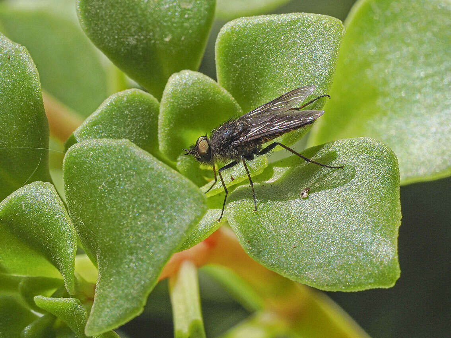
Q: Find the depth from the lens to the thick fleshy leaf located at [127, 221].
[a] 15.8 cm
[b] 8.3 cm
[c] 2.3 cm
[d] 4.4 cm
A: d
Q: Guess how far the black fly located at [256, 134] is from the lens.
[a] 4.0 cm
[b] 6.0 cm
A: b
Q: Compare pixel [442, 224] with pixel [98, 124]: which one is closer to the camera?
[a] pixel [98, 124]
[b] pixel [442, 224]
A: a
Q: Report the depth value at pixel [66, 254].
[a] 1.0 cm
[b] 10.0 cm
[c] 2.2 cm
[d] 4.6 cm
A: d
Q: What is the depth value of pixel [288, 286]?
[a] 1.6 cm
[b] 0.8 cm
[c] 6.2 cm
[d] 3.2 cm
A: c
